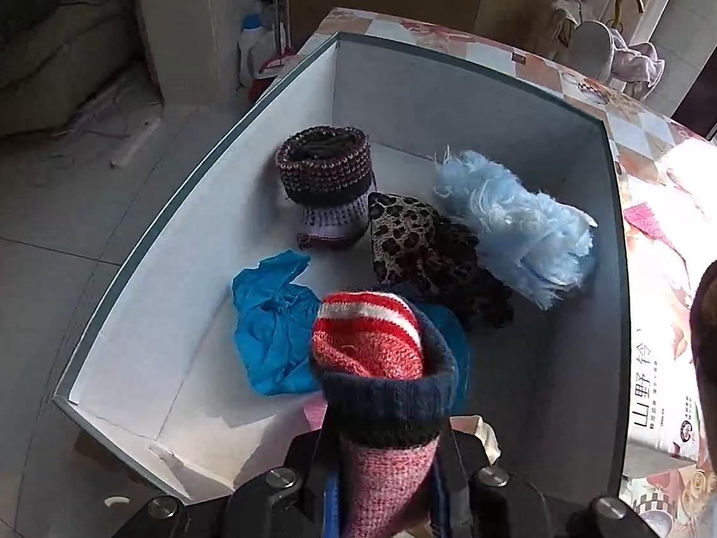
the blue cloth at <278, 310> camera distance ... 21 centimeters
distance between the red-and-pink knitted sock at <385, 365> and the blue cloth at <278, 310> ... 13 centimeters
